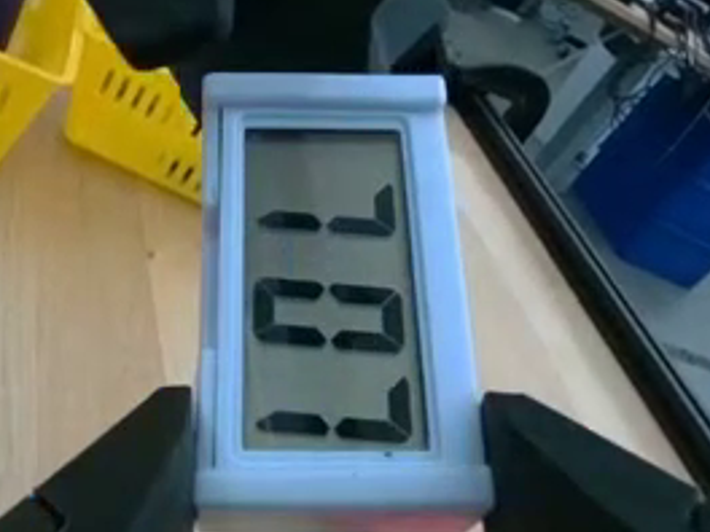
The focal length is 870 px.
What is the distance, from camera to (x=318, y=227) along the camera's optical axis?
0.115 metres

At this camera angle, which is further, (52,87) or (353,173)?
(52,87)

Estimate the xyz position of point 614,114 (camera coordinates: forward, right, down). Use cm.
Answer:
(314.8, 88.6, -52.8)

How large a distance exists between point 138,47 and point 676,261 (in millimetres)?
3437

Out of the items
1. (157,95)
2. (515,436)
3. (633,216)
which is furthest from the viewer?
(633,216)

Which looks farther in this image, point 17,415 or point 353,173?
point 17,415

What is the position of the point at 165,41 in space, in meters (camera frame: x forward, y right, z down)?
(0.091, -0.020, -0.024)

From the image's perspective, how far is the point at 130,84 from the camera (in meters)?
0.346

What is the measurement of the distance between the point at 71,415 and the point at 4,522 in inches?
8.19

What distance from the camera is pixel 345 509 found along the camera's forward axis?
98mm

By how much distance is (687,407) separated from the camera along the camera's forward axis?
1.594ft

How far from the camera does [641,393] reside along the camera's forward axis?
507mm

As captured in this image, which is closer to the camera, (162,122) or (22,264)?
(22,264)

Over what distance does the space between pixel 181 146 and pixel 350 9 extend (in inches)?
8.35

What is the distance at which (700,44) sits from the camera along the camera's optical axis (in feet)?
8.908

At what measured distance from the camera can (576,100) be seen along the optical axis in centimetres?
325.4

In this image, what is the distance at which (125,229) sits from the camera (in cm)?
34.9

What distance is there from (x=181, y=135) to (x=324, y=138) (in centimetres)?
25.4

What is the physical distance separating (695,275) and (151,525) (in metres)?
3.572

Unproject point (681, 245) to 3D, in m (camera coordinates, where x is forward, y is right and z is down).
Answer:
(3.268, 1.153, -0.072)

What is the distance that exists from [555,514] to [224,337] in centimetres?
4.3

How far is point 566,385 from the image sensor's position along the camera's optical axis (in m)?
0.467

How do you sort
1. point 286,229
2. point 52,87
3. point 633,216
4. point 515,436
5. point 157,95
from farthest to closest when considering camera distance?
1. point 633,216
2. point 157,95
3. point 52,87
4. point 286,229
5. point 515,436
